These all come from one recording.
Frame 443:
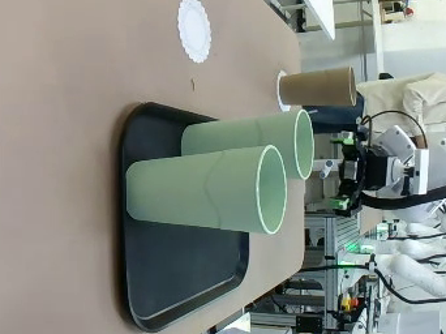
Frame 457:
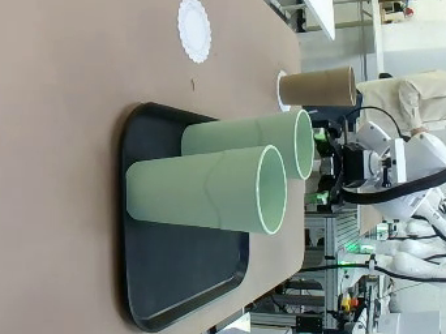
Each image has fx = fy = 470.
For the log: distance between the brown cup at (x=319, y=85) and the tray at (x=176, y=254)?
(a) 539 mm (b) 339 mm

a

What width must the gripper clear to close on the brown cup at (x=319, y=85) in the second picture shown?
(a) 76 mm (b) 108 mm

a

